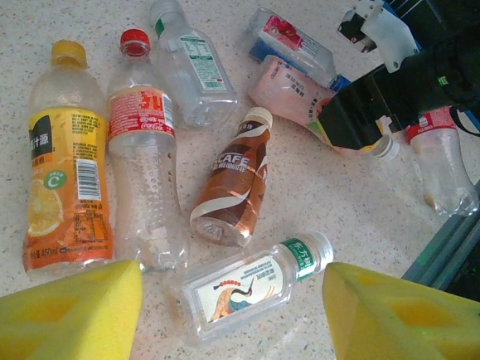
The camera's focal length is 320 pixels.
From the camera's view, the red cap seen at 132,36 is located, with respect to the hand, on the left.
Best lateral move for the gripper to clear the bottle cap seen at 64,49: right.
